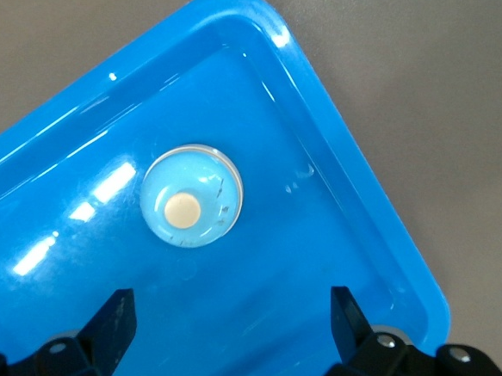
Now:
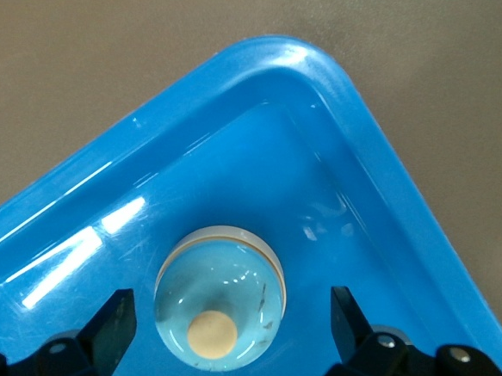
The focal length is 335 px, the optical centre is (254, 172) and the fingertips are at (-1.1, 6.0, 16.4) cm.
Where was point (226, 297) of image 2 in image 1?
[194, 186]
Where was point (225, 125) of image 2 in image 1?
[196, 64]
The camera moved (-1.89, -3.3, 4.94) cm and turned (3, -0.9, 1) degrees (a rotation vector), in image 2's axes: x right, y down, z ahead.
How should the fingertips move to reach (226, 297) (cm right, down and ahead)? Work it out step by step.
Match in image 1: (194, 186)
Lens distortion: small
Corrected for the turn = (194, 186) rotated by (-3, 0.9, -1) degrees = (200, 205)
Parallax in y = 205 − 297 = -92 px
Pixels from centre = 205 − 172 = 33 px
Depth = (focal length × move down − pixels from centre × move ahead) ÷ parallax = (335 × (-3.3) − 33 × 4.94) ÷ (-92) = (-1105.5 − 163.02) ÷ (-92) = -1268.52 ÷ (-92) = 13.8 cm
Right of the camera = (x − centre x) × depth ÷ focal length = (226 − 254) × 13.8 ÷ 335 = -1.2 cm
Down from the camera = (y − centre y) × depth ÷ focal length = (297 − 172) × 13.8 ÷ 335 = 5.1 cm
Offset = (right, down, depth) − fingertips = (-1.2, 5.1, 13.8) − (-1.1, 6.0, 16.4) = (-0.1, -0.9, -2.6) cm
Between the fingers? maybe
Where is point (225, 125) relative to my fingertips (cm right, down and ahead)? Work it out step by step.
Match in image 1: (196, 64)
Lens distortion: small
Corrected for the turn = (196, 64) rotated by (-3, 0.9, -1) degrees = (201, 84)
Parallax in y = 84 − 125 = -41 px
Pixels from centre = 84 − 172 = -88 px
Depth = (focal length × move down − pixels from centre × move ahead) ÷ parallax = (335 × (-3.3) − (-88) × 4.94) ÷ (-41) = (-1105.5 − (-434.72)) ÷ (-41) = -670.78 ÷ (-41) = 16.4 cm
Right of the camera = (x − centre x) × depth ÷ focal length = (225 − 254) × 16.4 ÷ 335 = -1.4 cm
Down from the camera = (y − centre y) × depth ÷ focal length = (125 − 172) × 16.4 ÷ 335 = -2.3 cm
Offset = (right, down, depth) − fingertips = (-1.4, -2.3, 16.4) − (-1.1, 6.0, 16.4) = (-0.3, -8.3, 0.0) cm
Between the fingers? no
